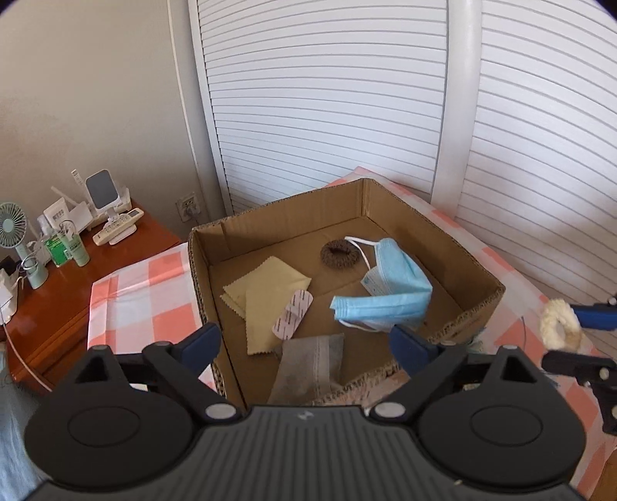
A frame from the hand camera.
### Which is the more faraway one, the white remote at (117, 227) or the wooden nightstand at (73, 285)?
The white remote.

### how about the phone stand at (100, 192), is it farther than 1000 mm from the camera
No.

### Can you tell how far the wall socket at (188, 203) is from the camera?
964 mm.

### The wall socket at (188, 203) to the phone stand at (100, 192), how far?
462 mm.

